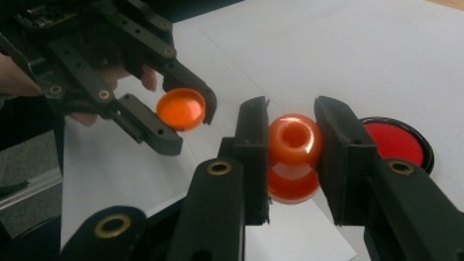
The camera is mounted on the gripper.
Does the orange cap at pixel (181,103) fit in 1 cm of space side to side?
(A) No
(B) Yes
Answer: A
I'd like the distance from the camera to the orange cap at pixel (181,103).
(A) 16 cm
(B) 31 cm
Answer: A
